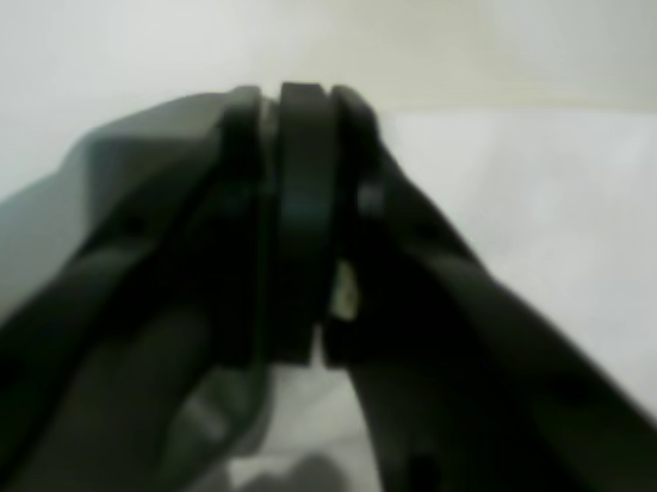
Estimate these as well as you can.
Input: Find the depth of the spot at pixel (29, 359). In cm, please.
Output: 6.4 cm from the camera.
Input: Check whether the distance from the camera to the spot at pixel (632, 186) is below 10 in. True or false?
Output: true
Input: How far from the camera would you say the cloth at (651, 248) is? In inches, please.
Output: Looks like 6.6 in.
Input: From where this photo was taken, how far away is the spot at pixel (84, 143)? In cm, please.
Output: I'd estimate 10.0 cm.
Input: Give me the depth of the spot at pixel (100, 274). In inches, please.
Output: 3.0 in, roughly.
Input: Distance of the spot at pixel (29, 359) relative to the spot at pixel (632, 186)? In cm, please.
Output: 14.3 cm or so.
